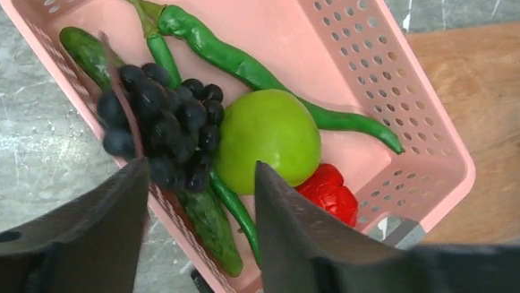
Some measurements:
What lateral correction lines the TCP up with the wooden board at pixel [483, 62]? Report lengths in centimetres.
26.9 centimetres to the right

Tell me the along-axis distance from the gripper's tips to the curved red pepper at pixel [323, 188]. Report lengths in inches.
2.7 inches

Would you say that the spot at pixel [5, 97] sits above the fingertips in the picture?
yes

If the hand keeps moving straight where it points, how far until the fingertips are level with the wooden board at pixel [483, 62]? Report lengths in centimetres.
21.0 centimetres

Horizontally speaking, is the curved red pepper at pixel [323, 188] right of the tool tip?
yes

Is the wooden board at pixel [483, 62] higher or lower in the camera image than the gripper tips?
higher

